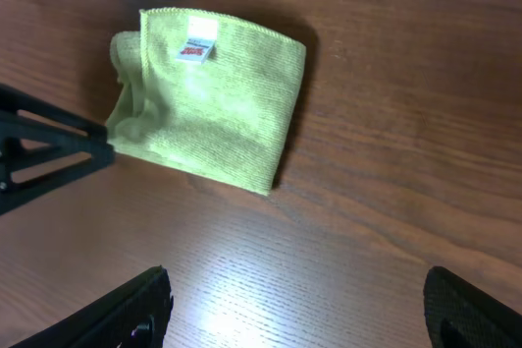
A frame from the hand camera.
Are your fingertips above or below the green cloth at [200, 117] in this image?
Below.

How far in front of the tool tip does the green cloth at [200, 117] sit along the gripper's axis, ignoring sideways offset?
0.189 metres.

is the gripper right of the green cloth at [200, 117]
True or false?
True.

